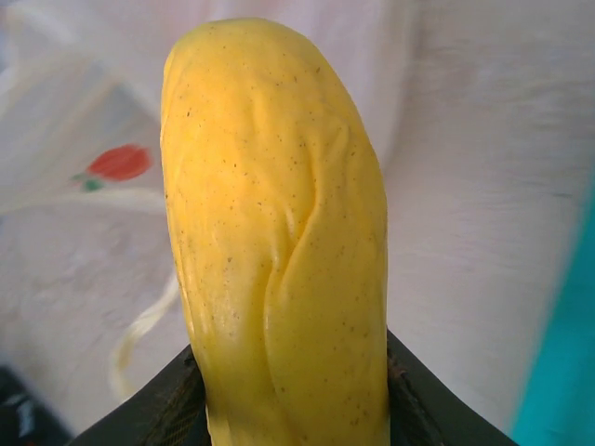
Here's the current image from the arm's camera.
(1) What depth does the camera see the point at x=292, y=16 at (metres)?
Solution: 0.37 metres
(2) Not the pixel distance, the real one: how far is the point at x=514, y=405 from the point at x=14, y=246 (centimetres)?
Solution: 67 centimetres
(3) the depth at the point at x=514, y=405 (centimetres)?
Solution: 22 centimetres
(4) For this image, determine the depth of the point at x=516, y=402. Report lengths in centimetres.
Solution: 22 centimetres
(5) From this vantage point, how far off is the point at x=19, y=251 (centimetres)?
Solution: 56 centimetres
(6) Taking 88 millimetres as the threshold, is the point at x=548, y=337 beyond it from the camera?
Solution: yes
